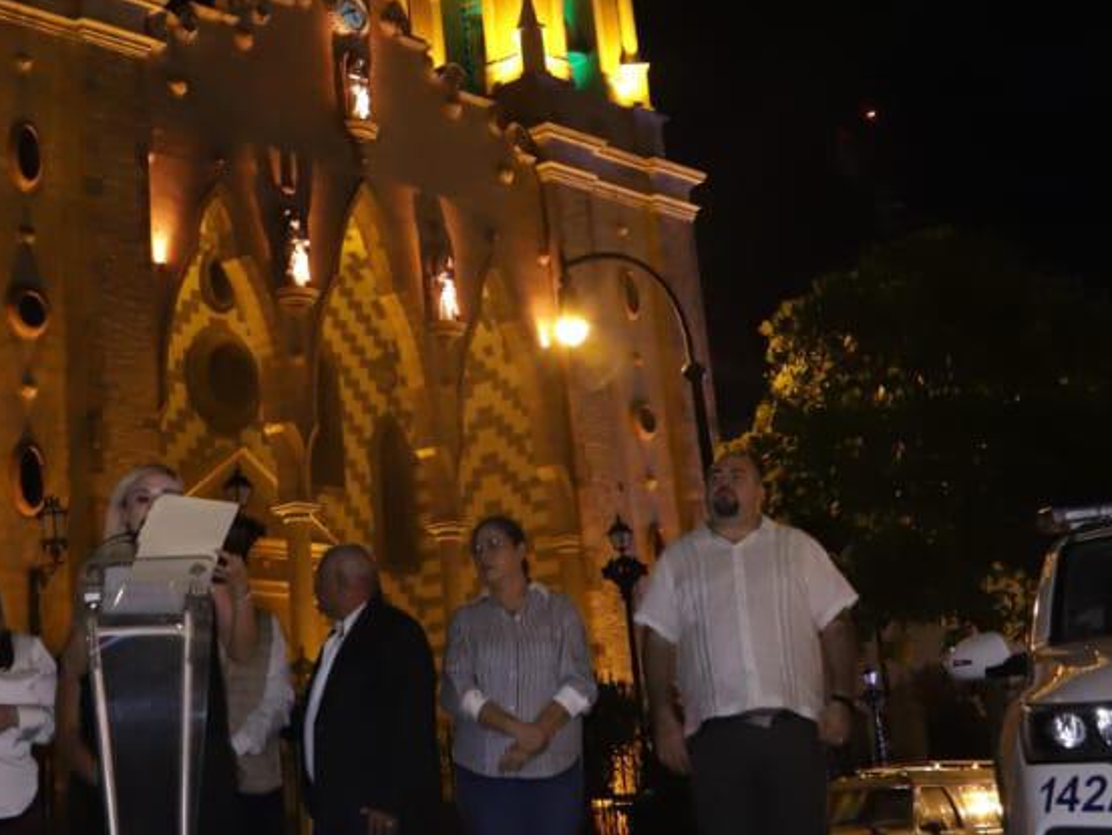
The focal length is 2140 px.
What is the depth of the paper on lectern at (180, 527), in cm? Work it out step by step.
Opposite edges: (140, 527), (232, 527)
True size: about 25.2 cm
Size in the image = 232 - 140 = 92 px
Depth = focal length * true size / size in the image = 2140 * 25.2 / 92 = 586.2 cm
